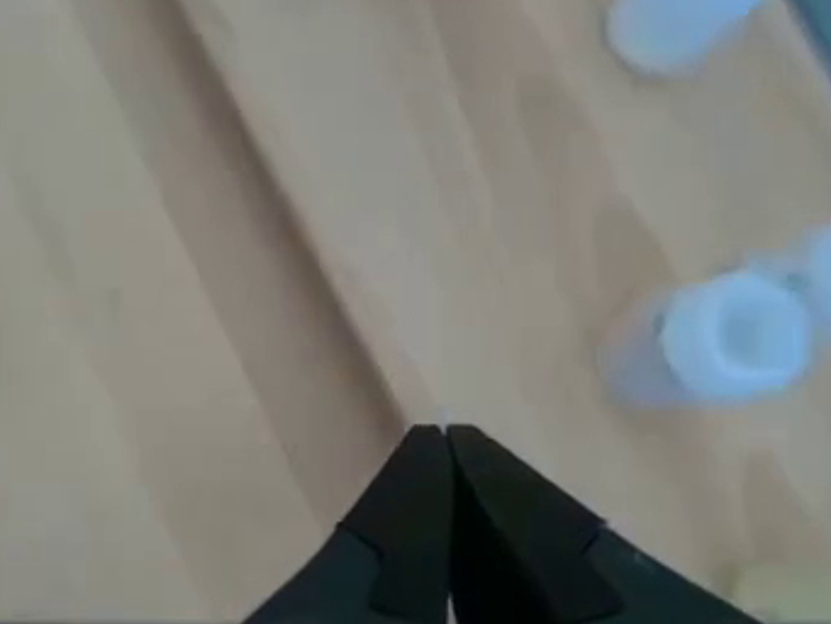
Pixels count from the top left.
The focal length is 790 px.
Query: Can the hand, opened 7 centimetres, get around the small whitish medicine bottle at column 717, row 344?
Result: Yes
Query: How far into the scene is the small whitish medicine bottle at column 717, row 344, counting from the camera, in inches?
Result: 7.8 inches
